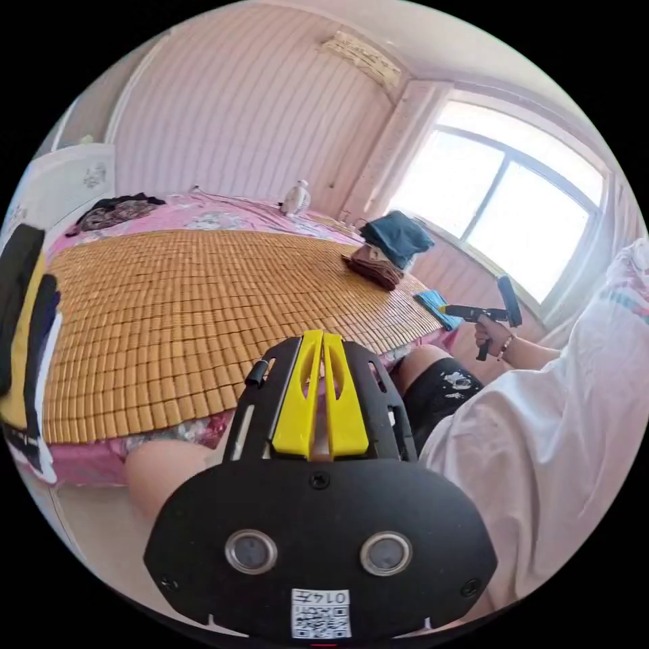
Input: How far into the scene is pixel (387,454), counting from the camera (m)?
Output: 0.06 m
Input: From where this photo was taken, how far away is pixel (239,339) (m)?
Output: 0.40 m
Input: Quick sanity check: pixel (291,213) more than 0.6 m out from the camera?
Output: Yes
